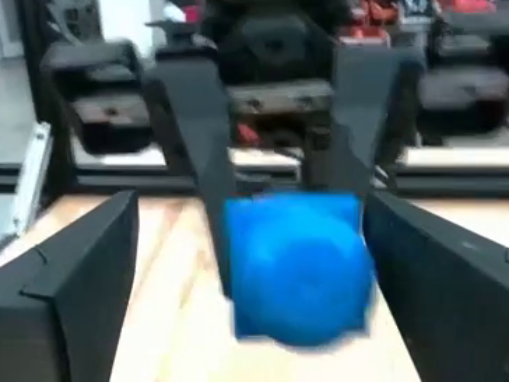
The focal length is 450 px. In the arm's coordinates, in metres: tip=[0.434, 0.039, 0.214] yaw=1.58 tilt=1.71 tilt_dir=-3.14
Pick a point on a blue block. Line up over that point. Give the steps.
Blue block: pixel (301, 269)
Spot straight below the gripper: (252, 209)
Gap right in the image ≈ 0.007 m
Gap up in the image ≈ -0.025 m
Image right, in the arm's axes = (cos(yaw), sin(yaw)) = (cos(1.58), sin(1.58)) = (-0.009, 1.000)
Image up, in the arm's axes = (-sin(yaw), cos(yaw)) = (-1.000, -0.009)
Move = gap right · image right + gap up · image up = 0.007 · (-0.009, 1.000) + (-0.025) · (-1.000, -0.009) = (0.025, 0.007) m
Goal = tip + move = (0.434, 0.039) + (0.025, 0.007) = (0.459, 0.046) m
Length of the move = √(0.025² + 0.007²) = 0.026 m
Already lined up (within 0.02 m)? 0.026 ≥ 0.02, so no
